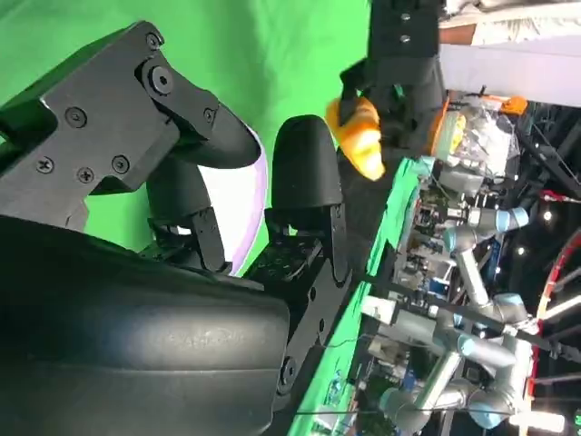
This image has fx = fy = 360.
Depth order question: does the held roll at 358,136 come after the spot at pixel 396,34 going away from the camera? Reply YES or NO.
YES.

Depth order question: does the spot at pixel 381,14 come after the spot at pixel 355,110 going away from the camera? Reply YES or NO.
NO.

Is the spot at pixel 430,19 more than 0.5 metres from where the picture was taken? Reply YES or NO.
NO.

